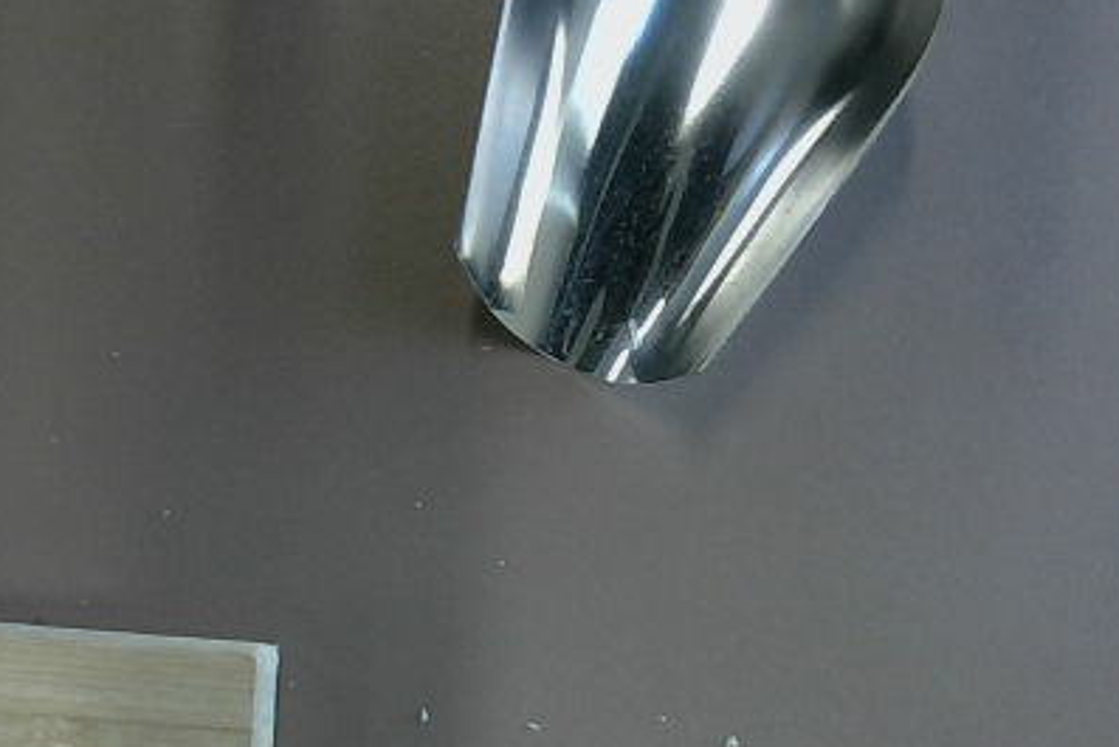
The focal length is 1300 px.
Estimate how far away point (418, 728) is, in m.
0.35
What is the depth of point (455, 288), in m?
0.34
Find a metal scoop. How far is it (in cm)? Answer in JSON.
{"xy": [725, 4], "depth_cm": 31.3}
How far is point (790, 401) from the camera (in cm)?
34.0
